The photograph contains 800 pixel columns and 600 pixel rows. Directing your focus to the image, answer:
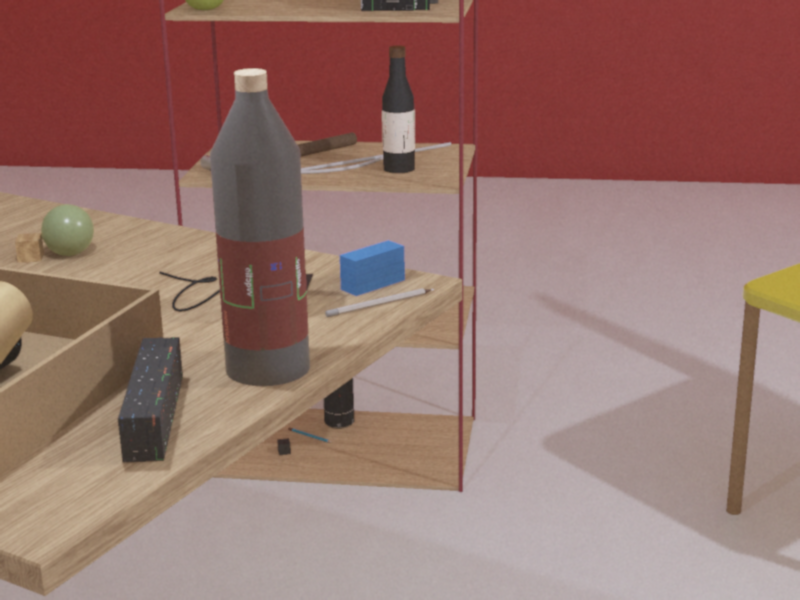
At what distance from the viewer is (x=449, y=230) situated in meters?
4.022

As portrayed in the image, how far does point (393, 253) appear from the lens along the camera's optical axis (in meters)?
1.555

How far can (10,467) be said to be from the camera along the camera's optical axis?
1160 millimetres

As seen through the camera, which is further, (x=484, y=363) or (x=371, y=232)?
(x=371, y=232)

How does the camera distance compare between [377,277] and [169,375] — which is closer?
[169,375]

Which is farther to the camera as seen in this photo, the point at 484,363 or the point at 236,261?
the point at 484,363

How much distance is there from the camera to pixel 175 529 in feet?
7.995

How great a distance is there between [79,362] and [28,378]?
0.078 m

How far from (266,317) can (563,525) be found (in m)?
1.293

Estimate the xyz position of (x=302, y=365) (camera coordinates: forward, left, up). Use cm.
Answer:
(132.5, 10.0, -6.7)

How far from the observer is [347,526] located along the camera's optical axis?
2437 mm

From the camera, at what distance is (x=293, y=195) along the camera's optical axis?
49.44 inches

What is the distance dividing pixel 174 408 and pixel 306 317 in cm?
16.5

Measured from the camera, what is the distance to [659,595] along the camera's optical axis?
7.270 feet

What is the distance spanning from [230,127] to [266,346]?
0.221m

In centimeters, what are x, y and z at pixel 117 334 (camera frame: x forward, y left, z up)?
(129.6, 28.3, -3.5)

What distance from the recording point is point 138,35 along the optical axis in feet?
14.861
